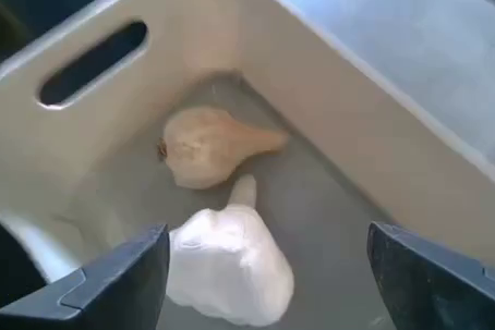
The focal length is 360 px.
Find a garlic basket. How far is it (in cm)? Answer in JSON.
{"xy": [55, 166], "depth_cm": 17.7}
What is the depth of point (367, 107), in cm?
14.0
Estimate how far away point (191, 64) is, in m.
0.190
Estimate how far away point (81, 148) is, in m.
0.184
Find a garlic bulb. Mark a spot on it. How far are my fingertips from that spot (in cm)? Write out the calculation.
Where the fingertips would meet: at (277, 237), depth ~ 10.9 cm
Garlic bulb: at (209, 142), depth ~ 17.2 cm
Forward = object depth - fingertip depth = 17.2 - 10.9 = 6.3 cm
Right of the fingertips ~ -2.6 cm
Down from the fingertips ~ -3.6 cm
Total distance = sqrt(forward**2 + right**2 + down**2) = sqrt(6.3**2 + (-2.6)**2 + (-3.6)**2) = 7.7 cm
